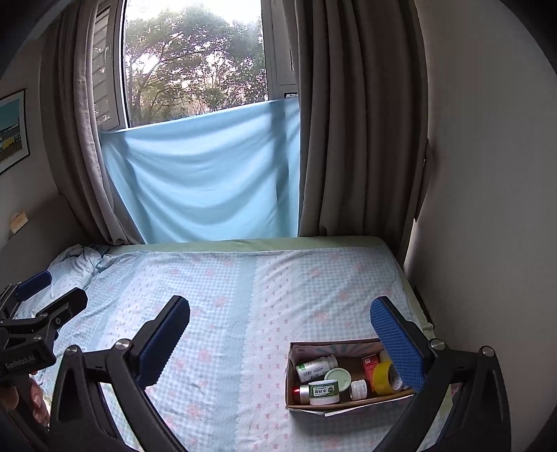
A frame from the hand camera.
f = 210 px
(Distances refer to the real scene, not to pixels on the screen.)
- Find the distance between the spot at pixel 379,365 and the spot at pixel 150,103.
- 150.5 cm
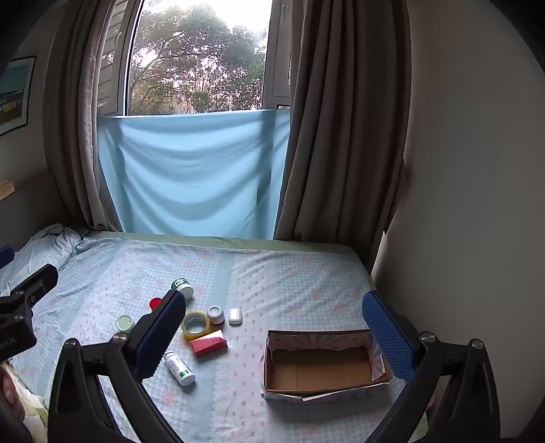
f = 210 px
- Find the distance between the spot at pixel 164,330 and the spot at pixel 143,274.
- 84.2 cm
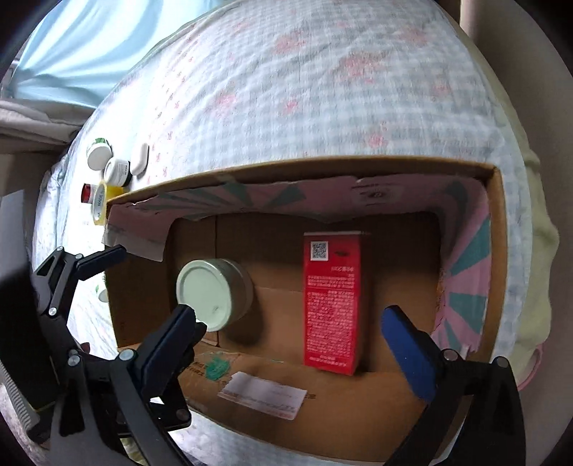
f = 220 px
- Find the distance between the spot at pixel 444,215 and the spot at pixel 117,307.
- 32.3 cm
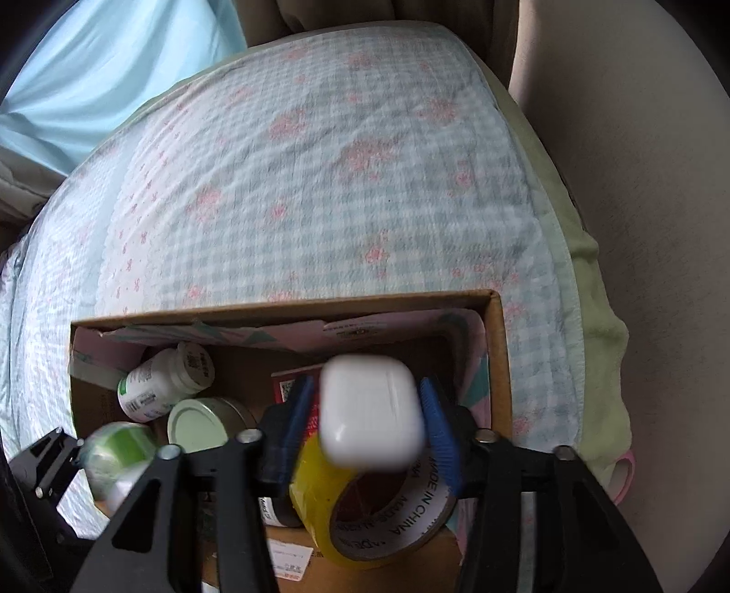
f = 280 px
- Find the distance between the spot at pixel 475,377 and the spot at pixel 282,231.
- 19.0 cm
